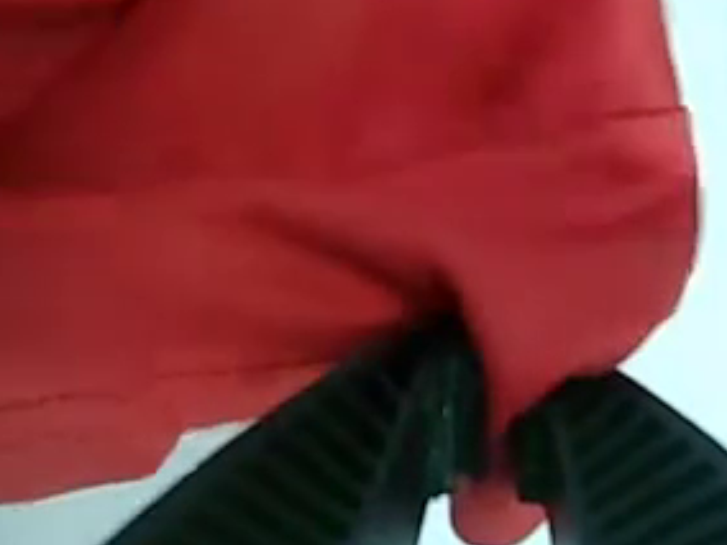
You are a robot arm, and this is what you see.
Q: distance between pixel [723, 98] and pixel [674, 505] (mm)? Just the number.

81

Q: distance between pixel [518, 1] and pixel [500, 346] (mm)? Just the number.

41

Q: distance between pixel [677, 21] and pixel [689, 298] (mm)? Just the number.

44

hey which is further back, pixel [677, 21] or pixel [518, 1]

pixel [677, 21]

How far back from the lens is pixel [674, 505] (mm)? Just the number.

102

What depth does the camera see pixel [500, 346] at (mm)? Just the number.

129

